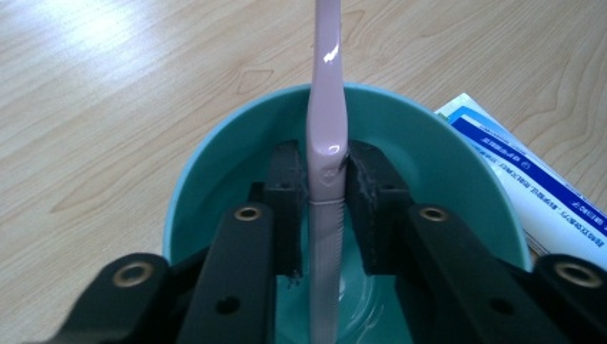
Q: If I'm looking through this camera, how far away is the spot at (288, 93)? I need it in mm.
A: I'd say 80 mm.
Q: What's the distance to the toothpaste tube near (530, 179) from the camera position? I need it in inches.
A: 6.8 in from the camera.
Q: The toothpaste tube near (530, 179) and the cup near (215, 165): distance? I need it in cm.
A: Estimated: 17.6 cm.
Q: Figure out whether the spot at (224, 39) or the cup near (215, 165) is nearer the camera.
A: Pretty sure it's the cup near (215, 165).
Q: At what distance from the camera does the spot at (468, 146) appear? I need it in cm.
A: 7.7 cm.
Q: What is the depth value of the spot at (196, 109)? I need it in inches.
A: Maybe 7.9 in.
